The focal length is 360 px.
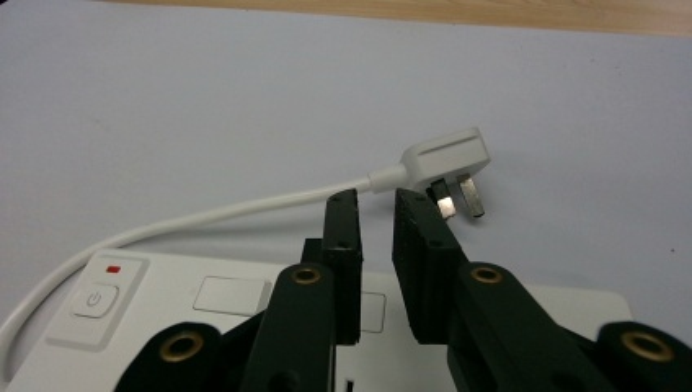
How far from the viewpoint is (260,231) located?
0.183m

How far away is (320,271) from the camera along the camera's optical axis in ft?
0.239

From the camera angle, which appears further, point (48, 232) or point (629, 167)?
point (48, 232)

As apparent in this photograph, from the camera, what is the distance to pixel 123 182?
223 mm

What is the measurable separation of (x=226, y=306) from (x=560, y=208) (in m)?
0.153

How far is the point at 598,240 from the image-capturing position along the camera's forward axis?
0.152 metres

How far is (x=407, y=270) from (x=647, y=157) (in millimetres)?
160

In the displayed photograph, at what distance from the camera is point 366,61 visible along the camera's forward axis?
26.2cm

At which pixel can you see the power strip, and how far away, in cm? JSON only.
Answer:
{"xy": [123, 302], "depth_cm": 14.1}

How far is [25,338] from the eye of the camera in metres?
0.167

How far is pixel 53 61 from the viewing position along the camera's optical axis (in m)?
0.352

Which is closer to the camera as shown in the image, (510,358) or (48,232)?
(510,358)

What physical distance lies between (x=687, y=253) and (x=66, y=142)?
0.370 metres

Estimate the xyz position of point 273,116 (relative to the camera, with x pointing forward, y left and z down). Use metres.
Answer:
(0.239, 0.049, -0.053)

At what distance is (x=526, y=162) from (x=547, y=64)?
88 mm

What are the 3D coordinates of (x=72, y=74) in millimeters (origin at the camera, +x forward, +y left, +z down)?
(327, 253, -113)

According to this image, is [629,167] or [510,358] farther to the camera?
[629,167]

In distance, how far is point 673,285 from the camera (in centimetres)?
13.7
